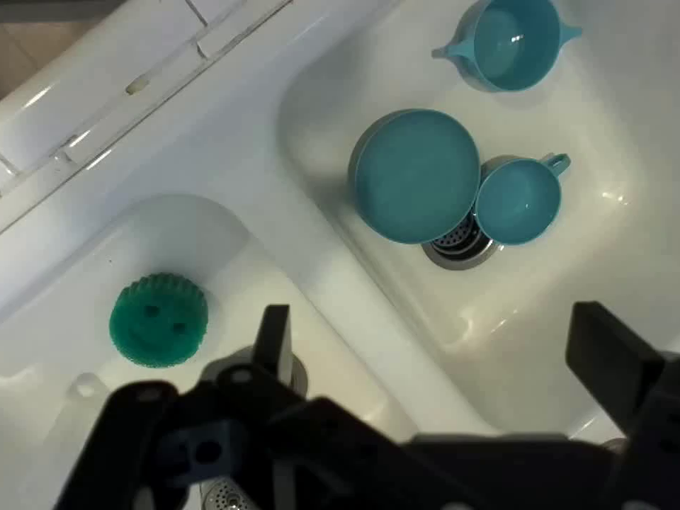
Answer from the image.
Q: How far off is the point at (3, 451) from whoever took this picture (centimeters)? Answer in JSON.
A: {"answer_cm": 54.6}
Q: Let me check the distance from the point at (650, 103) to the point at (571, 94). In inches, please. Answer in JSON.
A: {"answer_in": 3.2}
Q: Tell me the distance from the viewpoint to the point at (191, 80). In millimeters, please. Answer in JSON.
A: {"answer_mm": 351}
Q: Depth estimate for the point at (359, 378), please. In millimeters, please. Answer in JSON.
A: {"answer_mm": 658}
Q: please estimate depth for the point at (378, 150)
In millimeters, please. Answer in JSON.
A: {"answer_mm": 561}
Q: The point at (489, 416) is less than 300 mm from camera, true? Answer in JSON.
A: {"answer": false}
